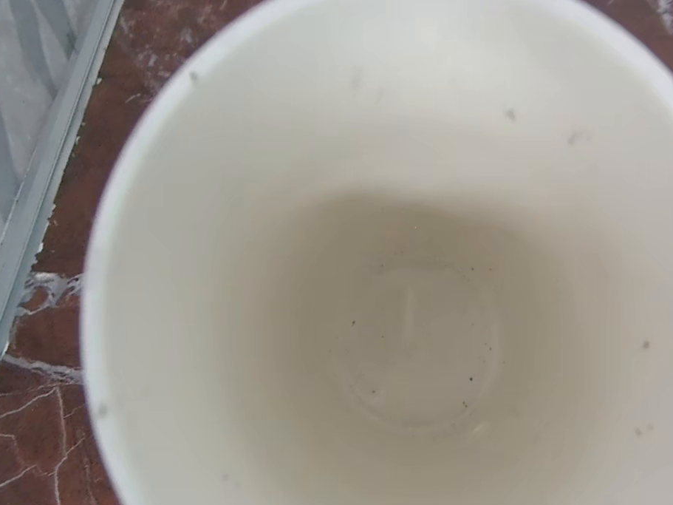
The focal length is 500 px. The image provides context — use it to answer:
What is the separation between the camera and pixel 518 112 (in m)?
0.078

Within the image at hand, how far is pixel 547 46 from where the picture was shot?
0.224 ft

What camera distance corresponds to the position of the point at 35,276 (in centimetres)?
29.5

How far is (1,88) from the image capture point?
368 mm

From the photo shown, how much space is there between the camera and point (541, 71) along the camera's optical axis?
0.234 feet

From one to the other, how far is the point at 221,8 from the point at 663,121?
0.977ft

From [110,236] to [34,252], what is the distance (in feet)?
0.875

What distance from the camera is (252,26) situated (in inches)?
2.87

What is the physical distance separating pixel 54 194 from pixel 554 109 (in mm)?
298

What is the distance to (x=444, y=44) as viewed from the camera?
0.075 m

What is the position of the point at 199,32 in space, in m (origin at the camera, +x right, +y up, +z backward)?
(-0.072, 0.113, -0.316)

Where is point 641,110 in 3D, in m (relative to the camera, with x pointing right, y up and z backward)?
(0.041, 0.018, -0.062)

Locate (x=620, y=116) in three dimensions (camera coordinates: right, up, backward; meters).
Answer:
(0.040, 0.018, -0.066)

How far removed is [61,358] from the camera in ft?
0.908

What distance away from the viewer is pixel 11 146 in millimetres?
376
